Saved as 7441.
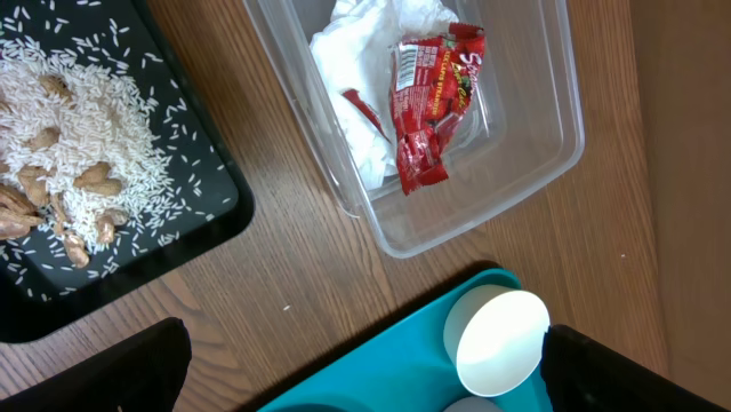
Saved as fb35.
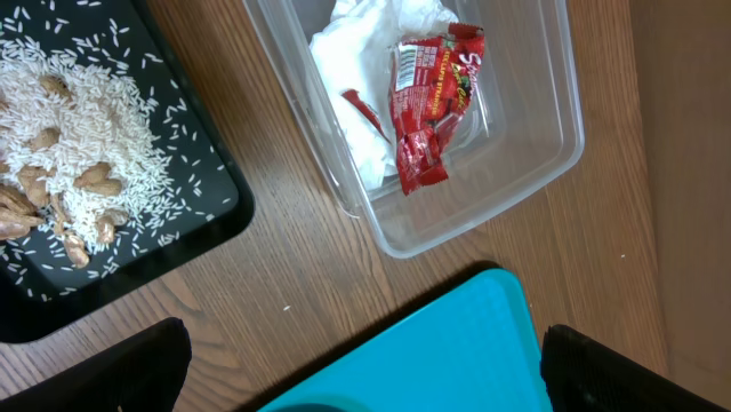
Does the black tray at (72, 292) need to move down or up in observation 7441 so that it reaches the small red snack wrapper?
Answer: up
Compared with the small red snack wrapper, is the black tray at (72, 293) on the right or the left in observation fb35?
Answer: left
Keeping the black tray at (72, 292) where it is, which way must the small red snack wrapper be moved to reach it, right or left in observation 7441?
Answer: left
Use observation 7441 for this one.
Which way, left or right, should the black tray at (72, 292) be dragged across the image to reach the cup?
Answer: right
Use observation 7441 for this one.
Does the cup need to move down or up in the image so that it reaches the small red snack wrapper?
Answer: up
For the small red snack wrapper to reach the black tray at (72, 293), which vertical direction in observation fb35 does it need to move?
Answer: down
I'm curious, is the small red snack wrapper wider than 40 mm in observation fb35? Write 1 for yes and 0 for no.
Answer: 1
